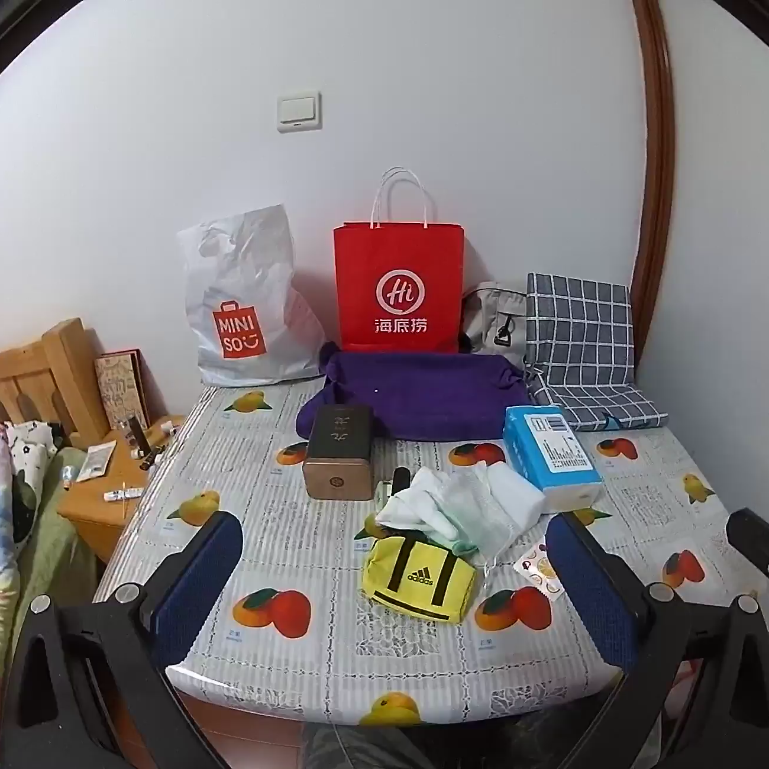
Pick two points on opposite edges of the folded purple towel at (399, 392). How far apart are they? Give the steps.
Physical span ≈ 34.8 cm
Edge pixels: (319, 391), (529, 395)
Span in the image = √((529 - 319)² + (395 - 391)²) = 210 px
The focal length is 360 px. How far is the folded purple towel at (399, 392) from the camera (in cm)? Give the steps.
Depth = focal length · physical span / span in the image = 360 · 34.8 / 210 = 59.7 cm
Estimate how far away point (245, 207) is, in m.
0.620
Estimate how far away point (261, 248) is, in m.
0.495
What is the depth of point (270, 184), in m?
0.598
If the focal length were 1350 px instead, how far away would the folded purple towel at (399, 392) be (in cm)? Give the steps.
Depth = focal length · physical span / span in the image = 1350 · 34.8 / 210 = 223.7 cm
